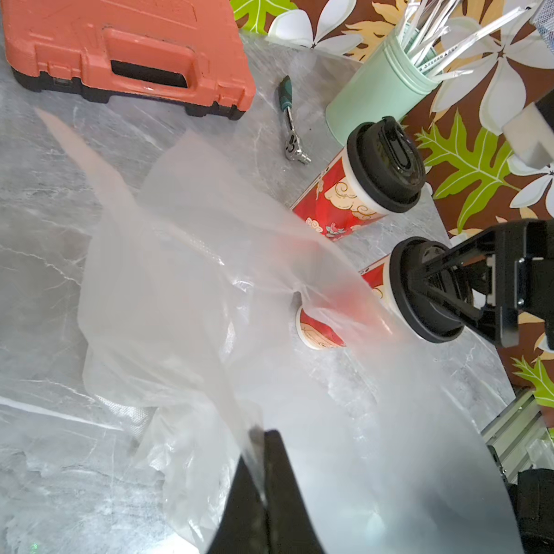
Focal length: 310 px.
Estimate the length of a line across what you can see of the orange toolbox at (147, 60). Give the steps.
True size ≈ 26.6 cm
Edge pixels: (7, 60), (247, 60)
Size in pixels = 247 - 7 = 240 px
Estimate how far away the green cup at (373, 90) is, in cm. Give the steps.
True size ≈ 10.3 cm
Edge pixels: (356, 72), (401, 120)
Size in pixels = sqrt((401 - 356)^2 + (120 - 72)^2) = 66 px
Distance = focal length * true size / size in pixels = 310 * 10.3 / 66 = 48.4 cm
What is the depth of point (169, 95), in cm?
36.6
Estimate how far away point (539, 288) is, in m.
0.168
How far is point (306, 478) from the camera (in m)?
0.329
